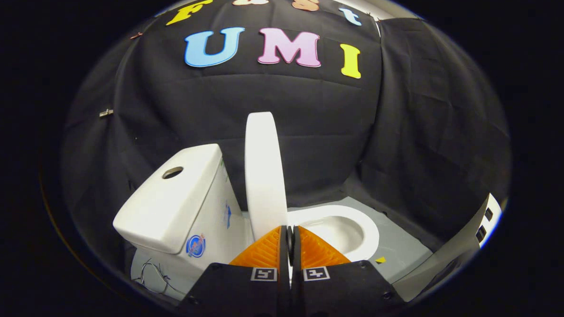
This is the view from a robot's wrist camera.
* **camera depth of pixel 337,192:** 1159 millimeters
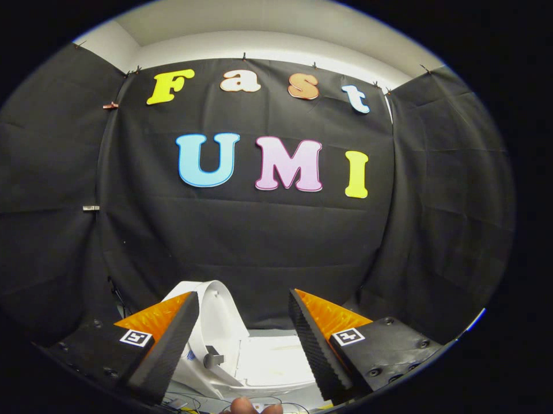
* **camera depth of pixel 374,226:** 1064 millimeters
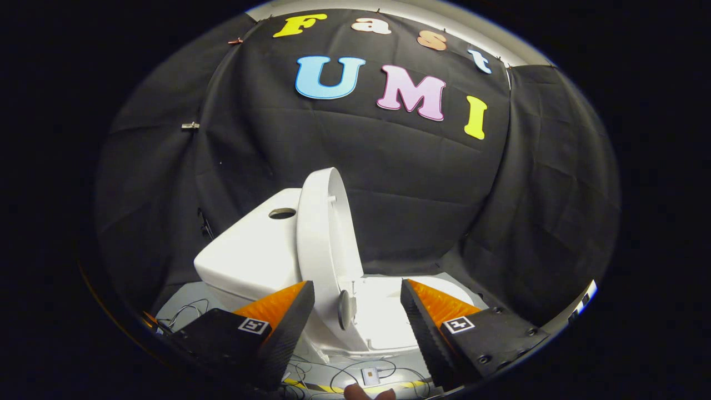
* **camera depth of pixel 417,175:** 843 millimeters
